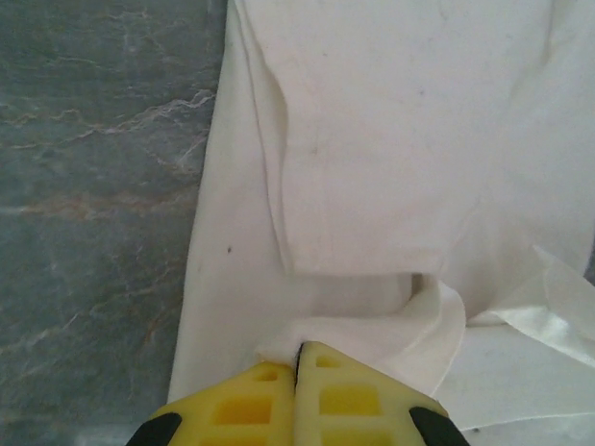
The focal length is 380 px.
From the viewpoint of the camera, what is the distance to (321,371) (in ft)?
0.26

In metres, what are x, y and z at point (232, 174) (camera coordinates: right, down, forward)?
(-0.028, -0.021, 0.161)

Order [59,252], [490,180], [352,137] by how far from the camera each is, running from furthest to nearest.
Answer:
[490,180]
[352,137]
[59,252]

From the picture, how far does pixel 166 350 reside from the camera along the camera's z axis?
15.9cm

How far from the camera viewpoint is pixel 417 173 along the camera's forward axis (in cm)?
18.3

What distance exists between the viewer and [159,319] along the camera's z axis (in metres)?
0.16

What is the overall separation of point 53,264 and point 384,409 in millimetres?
135

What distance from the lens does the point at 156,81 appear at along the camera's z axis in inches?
5.93

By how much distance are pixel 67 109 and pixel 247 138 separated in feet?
0.23

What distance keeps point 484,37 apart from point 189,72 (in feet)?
0.50

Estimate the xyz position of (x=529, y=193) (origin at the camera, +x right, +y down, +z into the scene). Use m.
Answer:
(0.127, -0.016, 0.208)

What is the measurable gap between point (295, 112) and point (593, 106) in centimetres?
18.2

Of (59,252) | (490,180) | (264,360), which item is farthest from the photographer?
(490,180)

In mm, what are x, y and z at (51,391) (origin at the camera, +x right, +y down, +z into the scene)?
(-97, 66, 145)

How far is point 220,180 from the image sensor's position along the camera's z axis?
0.525 feet

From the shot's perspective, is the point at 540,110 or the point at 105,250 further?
the point at 540,110

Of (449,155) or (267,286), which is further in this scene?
(449,155)

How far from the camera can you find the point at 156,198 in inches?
6.04

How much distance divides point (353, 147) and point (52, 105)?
12.2cm

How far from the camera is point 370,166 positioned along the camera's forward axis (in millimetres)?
175

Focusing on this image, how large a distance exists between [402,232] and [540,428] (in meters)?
0.13

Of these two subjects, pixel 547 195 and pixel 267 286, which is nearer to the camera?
pixel 267 286

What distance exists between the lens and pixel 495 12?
20.2 cm
